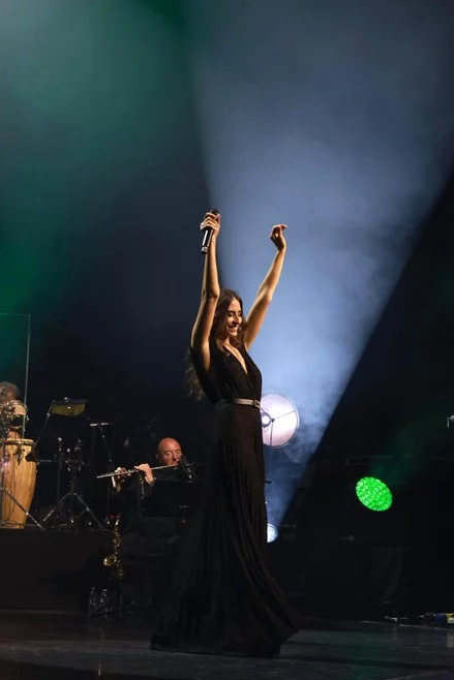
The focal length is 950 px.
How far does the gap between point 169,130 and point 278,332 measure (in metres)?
2.08

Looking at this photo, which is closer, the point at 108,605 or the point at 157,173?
the point at 108,605

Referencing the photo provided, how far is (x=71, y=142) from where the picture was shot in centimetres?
832

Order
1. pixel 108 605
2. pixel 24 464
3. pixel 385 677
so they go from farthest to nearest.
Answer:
pixel 24 464 → pixel 108 605 → pixel 385 677

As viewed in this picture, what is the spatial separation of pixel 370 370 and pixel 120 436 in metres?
2.95

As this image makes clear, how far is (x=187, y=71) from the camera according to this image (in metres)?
7.91

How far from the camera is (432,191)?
7.49 m

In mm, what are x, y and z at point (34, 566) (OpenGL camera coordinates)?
(-1450, -1711, -7133)

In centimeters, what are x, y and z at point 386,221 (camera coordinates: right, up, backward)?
(126, 94, -753)

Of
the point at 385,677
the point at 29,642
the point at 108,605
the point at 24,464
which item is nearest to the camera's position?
the point at 385,677

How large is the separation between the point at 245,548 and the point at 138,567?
3640mm

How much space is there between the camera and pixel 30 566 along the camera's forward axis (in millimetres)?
7117

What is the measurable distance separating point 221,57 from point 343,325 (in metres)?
2.39

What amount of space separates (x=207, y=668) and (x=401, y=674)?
2.24 feet

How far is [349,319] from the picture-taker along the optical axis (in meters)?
7.64

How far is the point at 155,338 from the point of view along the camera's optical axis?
9.41 m

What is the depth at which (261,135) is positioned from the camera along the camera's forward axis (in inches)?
302

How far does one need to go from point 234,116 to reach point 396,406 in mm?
2719

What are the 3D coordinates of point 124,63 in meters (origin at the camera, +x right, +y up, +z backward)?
(-0.87, 2.35, -8.01)

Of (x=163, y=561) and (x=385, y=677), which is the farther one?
(x=163, y=561)

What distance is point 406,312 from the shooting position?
7.78 m

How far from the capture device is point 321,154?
7.51 meters
